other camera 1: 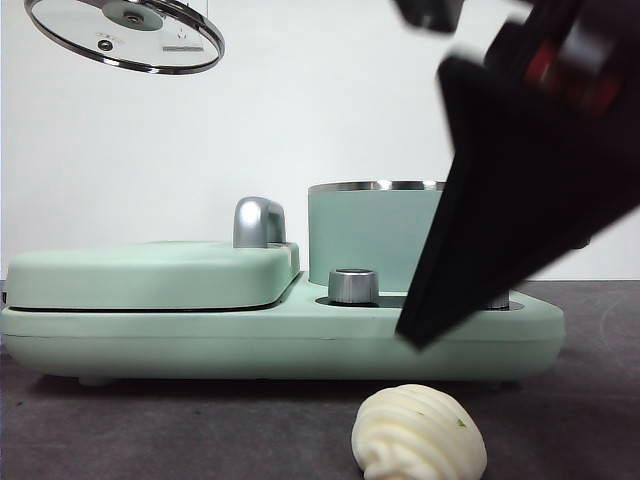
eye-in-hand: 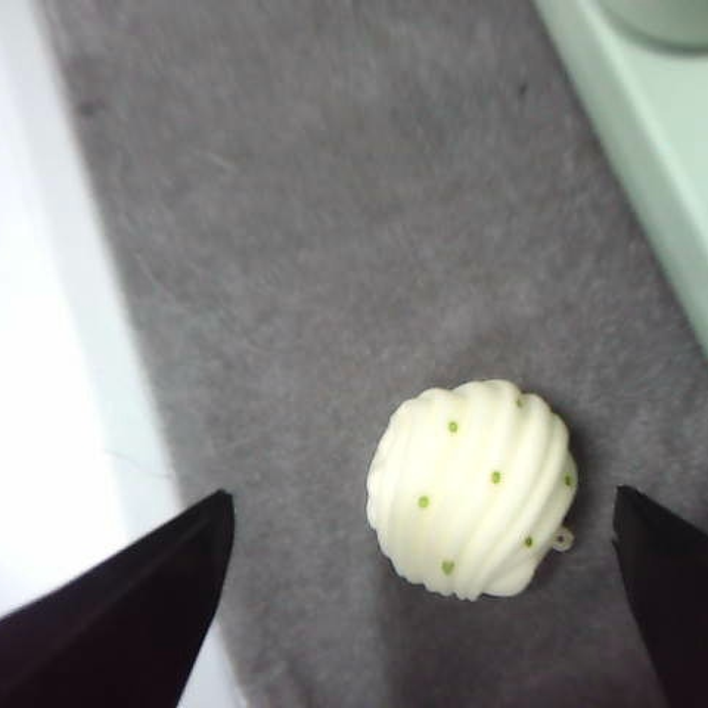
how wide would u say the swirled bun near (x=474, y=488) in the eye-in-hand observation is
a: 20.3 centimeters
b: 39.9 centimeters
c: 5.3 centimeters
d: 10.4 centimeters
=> c
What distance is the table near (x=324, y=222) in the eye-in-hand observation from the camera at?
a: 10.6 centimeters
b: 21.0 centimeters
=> b
